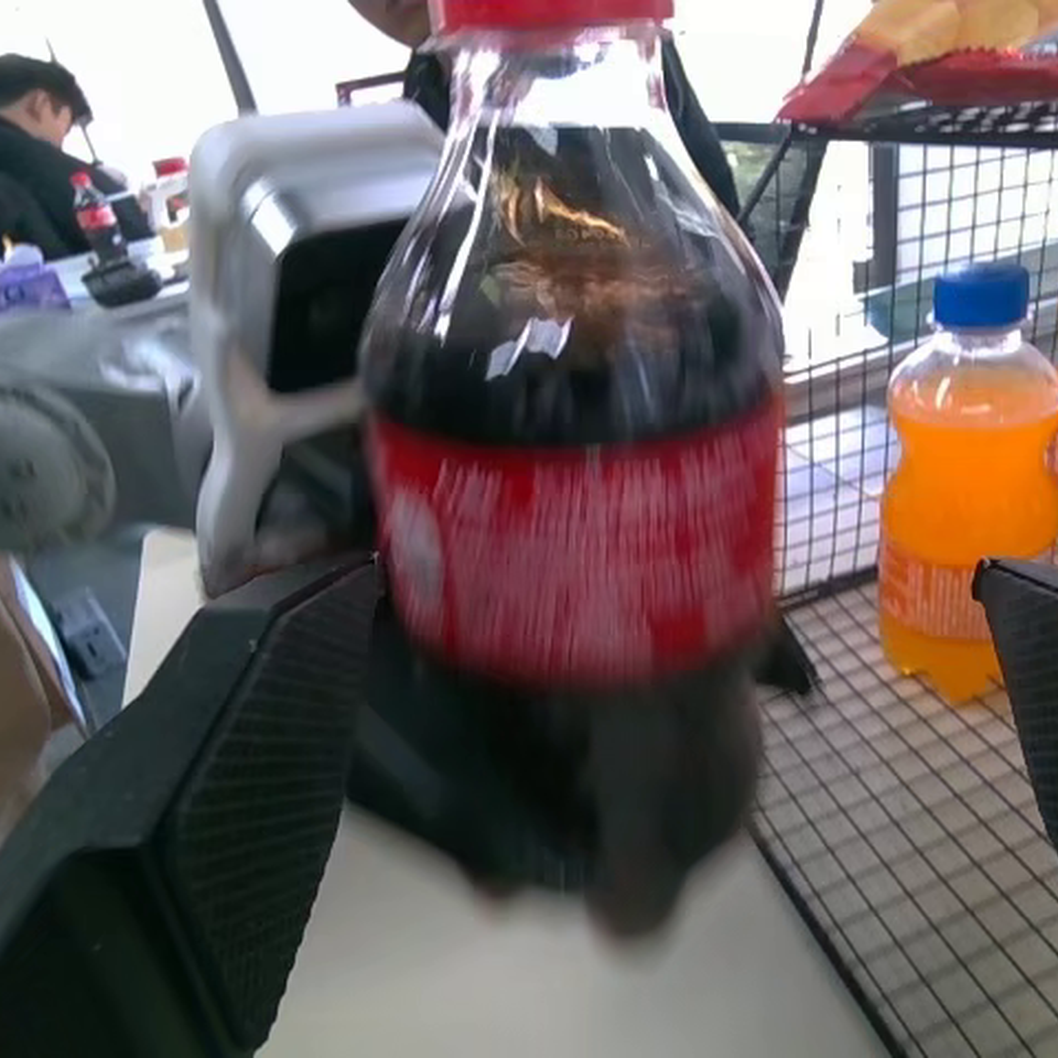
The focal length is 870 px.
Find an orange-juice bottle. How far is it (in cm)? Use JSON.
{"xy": [975, 397], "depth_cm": 28.7}
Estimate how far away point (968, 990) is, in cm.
23.8
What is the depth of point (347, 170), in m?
0.142
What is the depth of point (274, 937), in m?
0.069
